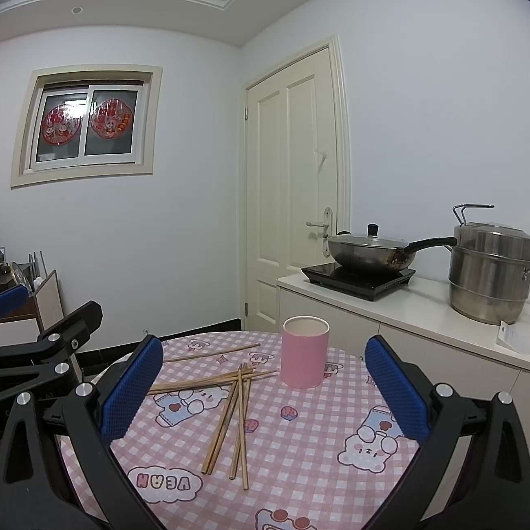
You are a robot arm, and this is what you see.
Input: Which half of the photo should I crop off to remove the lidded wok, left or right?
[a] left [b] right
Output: [b] right
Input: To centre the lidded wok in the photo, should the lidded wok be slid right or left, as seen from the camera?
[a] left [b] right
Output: [a] left
